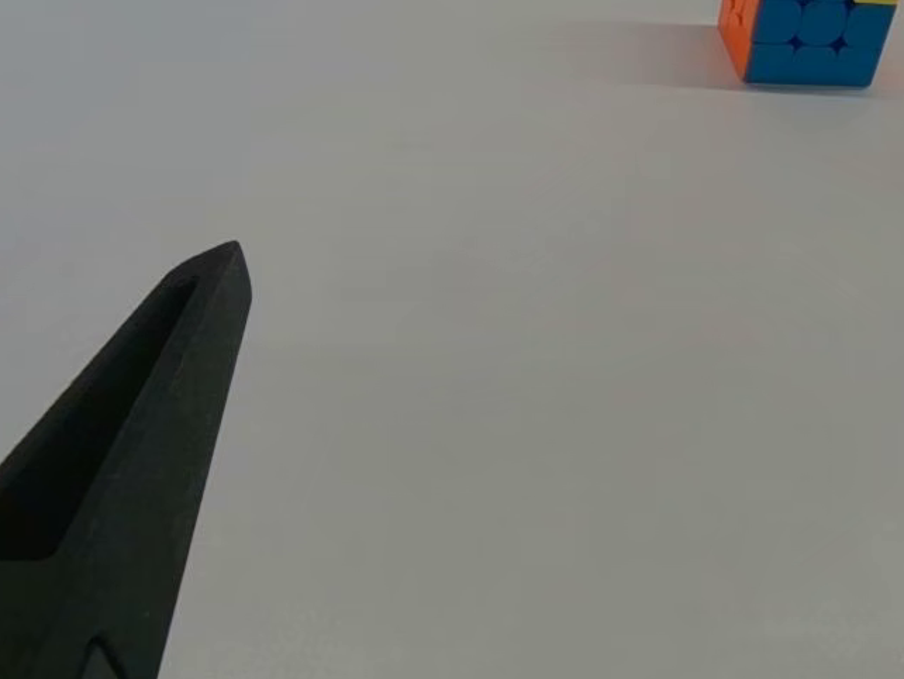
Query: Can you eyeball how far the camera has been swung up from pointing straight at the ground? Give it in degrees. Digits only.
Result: 46
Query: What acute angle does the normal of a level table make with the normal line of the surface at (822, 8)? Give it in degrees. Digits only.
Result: 89
